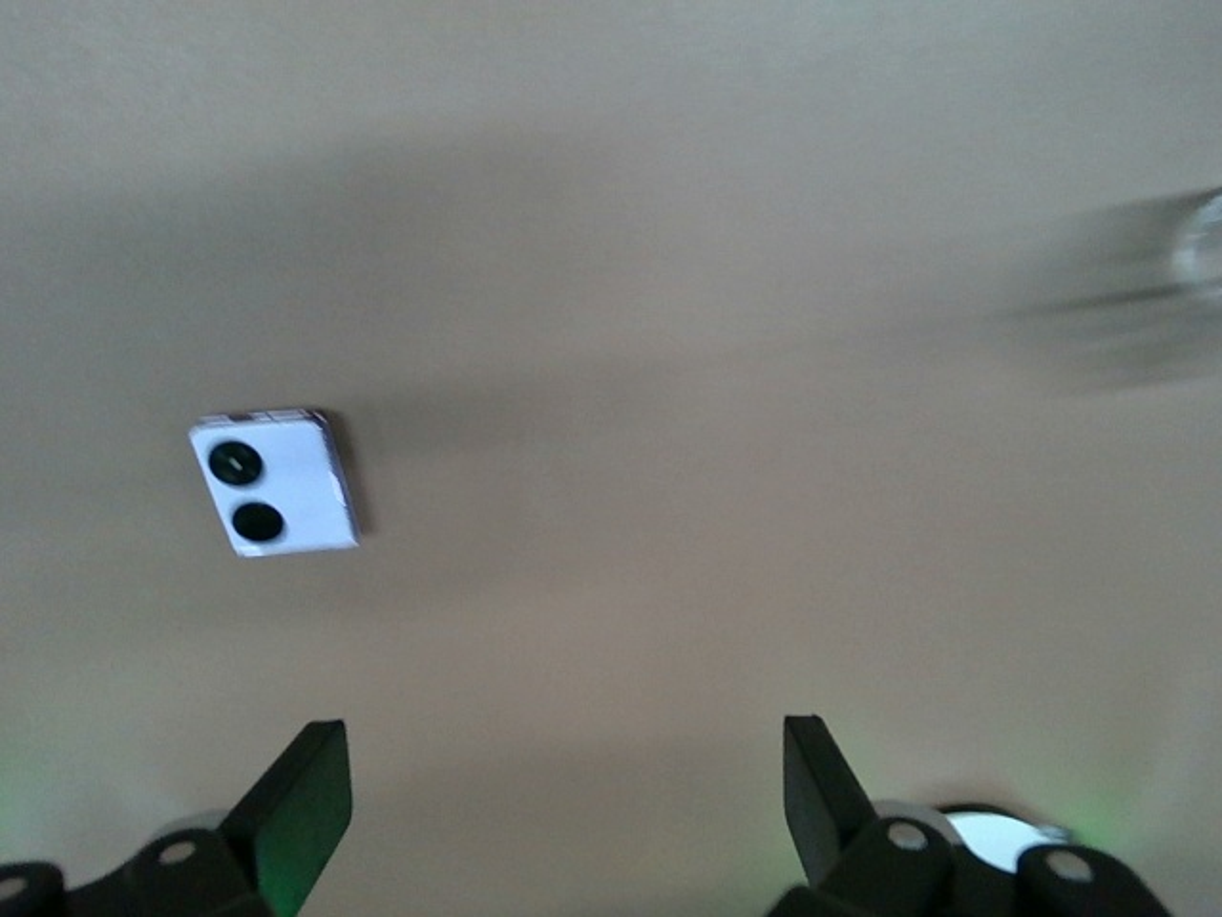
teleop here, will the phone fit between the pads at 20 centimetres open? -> yes
